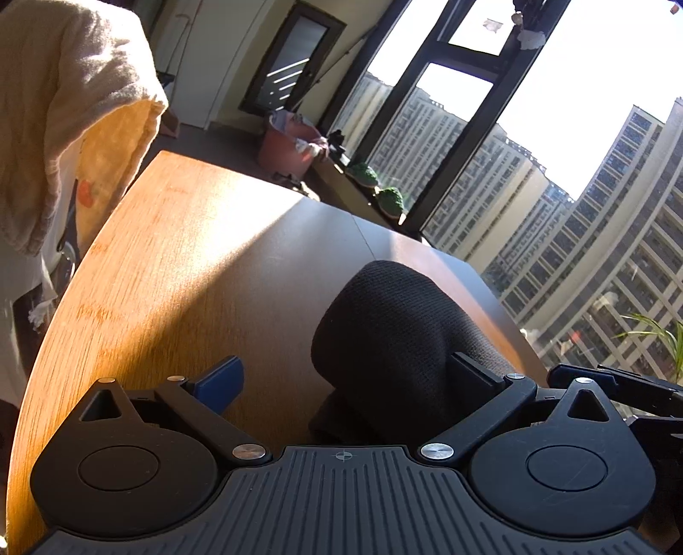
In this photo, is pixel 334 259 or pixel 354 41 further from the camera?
pixel 354 41

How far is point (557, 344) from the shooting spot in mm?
1064

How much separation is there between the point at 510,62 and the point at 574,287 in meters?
1.041

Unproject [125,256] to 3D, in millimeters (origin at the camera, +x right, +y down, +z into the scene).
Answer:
(-149, -17, 182)

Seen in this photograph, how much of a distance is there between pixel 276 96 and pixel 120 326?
2.560 m

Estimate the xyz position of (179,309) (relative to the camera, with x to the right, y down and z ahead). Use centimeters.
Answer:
(-10.2, 1.7, 18.0)

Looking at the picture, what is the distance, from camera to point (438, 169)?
1424 millimetres

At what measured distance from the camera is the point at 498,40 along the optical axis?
1131mm

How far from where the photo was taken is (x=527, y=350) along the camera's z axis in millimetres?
401

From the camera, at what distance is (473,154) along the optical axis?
133.1 cm

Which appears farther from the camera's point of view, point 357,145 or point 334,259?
point 357,145

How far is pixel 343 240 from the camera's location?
37.5 cm

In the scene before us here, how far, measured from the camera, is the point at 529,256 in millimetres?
1170

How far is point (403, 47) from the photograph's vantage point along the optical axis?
5.995ft

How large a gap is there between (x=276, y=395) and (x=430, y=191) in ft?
4.745

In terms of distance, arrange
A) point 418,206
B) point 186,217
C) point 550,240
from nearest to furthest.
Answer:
1. point 186,217
2. point 550,240
3. point 418,206

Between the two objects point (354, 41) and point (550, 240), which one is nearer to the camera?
point (550, 240)

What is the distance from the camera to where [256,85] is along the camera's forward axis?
205.9 centimetres

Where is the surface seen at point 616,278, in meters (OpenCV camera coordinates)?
(1.039, -0.010, 0.891)

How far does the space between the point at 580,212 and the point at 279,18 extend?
229.4 cm

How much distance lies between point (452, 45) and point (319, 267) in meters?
1.794

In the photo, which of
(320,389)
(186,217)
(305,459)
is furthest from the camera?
(186,217)

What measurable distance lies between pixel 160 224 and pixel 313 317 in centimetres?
14.7
